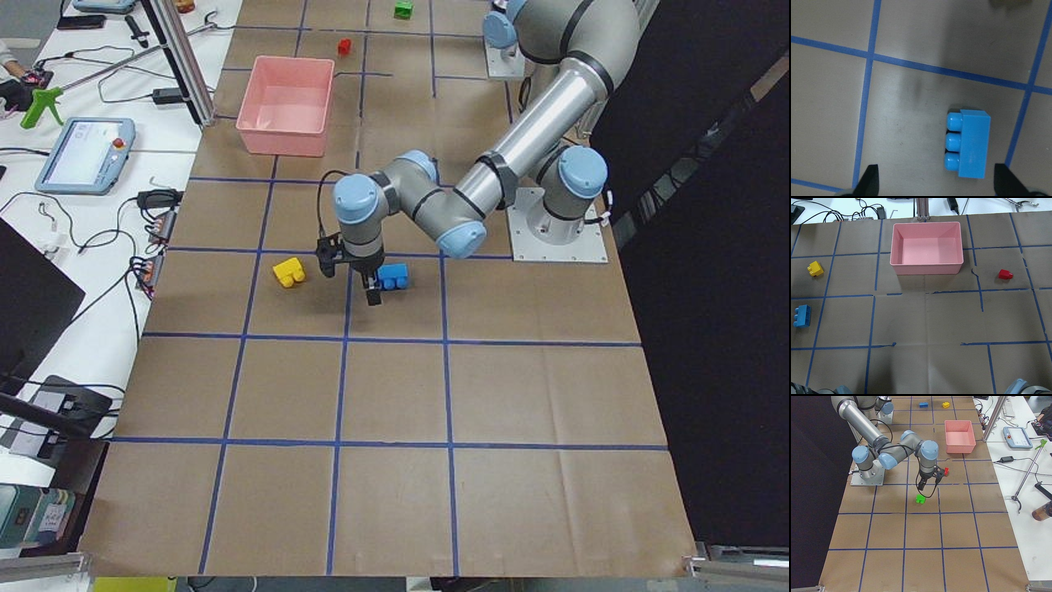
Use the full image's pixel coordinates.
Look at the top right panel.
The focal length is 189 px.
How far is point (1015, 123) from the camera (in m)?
0.276
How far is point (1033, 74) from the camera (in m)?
0.260
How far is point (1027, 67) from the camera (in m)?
0.259
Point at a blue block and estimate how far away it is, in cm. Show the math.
Position in the image: (970, 143)
Edge pixels: (963, 177), (969, 110)
Size in pixels = sqrt((969 - 963)**2 + (177 - 110)**2) = 67 px
Physical size ~ 9.4 cm
Distance from the camera = focal length * physical size / size in pixels = 189 * 9.4 / 67 = 26.5 cm
